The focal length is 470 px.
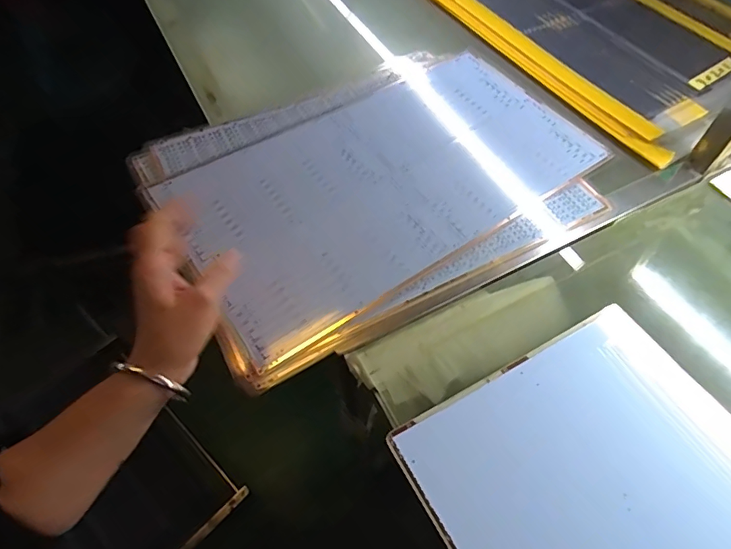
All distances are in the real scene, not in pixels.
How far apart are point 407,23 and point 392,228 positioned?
1.351 feet

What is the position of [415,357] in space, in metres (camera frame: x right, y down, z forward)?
(0.046, 0.076, 0.429)

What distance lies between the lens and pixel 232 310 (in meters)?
0.446

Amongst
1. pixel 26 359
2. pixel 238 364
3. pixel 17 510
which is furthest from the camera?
pixel 26 359

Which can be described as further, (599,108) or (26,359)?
(26,359)

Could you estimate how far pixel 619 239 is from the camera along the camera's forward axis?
504 millimetres

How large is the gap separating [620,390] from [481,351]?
122 mm

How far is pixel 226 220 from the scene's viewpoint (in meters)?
0.518

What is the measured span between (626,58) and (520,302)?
0.480m

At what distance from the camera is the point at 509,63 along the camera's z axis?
66.9cm

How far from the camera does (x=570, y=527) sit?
353 millimetres

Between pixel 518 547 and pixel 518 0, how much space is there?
0.792 metres

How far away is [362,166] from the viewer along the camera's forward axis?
557mm

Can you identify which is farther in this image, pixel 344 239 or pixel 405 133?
pixel 405 133

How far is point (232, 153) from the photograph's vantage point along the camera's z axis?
57.1 centimetres

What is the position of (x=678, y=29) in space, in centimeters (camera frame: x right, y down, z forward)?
(50.1, -39.1, 73.1)

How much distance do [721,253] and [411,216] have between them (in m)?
0.339

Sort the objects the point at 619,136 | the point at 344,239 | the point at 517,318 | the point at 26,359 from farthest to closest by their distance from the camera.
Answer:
the point at 26,359, the point at 619,136, the point at 344,239, the point at 517,318

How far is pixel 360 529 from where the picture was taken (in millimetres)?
571

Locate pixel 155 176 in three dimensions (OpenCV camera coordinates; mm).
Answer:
(-240, -112, 559)

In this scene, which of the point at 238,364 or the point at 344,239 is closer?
the point at 238,364

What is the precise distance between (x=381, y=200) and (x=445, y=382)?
0.702 feet

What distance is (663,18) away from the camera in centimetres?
75.2
